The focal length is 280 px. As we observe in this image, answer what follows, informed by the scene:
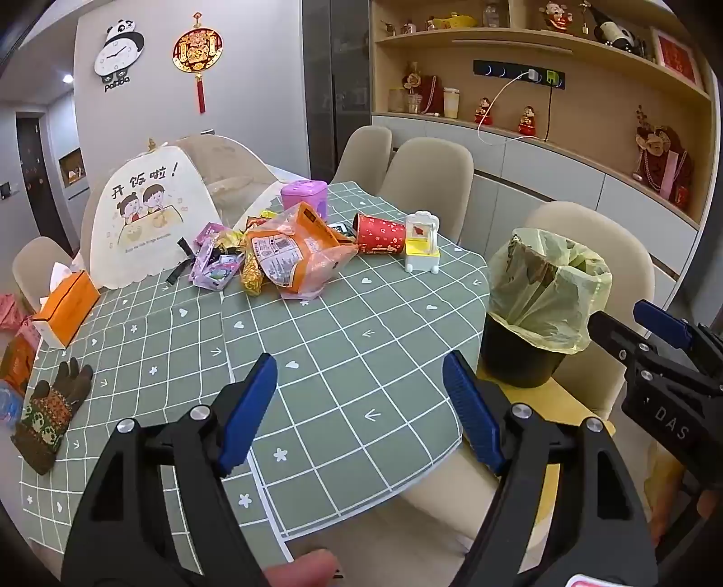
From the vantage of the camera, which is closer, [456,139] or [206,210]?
[206,210]

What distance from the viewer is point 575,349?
1.152 ft

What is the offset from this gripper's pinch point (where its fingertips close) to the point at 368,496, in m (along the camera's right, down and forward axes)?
(0.009, 0.148, 0.062)

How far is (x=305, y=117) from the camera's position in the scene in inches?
77.49

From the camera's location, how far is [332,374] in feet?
0.980

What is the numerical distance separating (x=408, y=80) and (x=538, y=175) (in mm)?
1014

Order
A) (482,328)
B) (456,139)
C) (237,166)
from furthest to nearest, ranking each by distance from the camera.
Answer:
(456,139), (237,166), (482,328)

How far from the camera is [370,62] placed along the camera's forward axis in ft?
3.921

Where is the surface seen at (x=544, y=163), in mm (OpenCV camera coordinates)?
(685, -461, 780)

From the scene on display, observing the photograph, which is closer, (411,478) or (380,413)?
(411,478)

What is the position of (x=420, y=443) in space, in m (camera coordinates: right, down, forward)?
(0.061, 0.150, 0.235)

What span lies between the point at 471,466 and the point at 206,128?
235.4cm

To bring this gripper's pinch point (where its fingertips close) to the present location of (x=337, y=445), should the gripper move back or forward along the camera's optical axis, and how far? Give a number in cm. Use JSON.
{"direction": "forward", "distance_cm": 10.3}

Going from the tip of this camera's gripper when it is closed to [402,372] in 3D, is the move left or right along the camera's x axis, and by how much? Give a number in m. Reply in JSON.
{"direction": "right", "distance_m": 0.049}

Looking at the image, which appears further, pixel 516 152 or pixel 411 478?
pixel 516 152

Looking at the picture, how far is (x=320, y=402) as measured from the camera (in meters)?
0.271

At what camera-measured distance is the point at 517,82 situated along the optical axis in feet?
2.866

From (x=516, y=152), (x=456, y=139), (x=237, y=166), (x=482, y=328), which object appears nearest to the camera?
(x=482, y=328)

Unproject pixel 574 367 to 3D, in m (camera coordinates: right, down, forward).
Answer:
(0.524, 0.194, 0.502)

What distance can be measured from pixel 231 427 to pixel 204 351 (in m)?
0.301

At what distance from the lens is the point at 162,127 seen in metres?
1.361

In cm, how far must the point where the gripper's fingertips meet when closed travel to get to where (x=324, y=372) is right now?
18.3

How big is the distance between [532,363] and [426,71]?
5.344ft

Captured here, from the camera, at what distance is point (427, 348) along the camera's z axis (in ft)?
1.062

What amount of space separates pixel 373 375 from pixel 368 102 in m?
1.622

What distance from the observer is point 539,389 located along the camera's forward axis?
47.4 centimetres

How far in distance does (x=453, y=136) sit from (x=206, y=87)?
5.714ft
